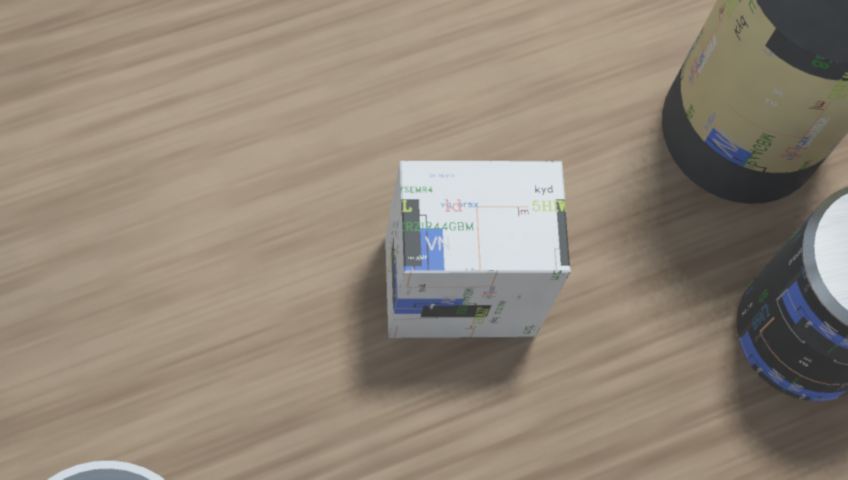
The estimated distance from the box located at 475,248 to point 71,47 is 26.0 cm.
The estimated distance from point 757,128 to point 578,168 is 10.7 cm.
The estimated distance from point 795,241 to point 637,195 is 12.0 cm.
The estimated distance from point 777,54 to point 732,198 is 13.9 cm.
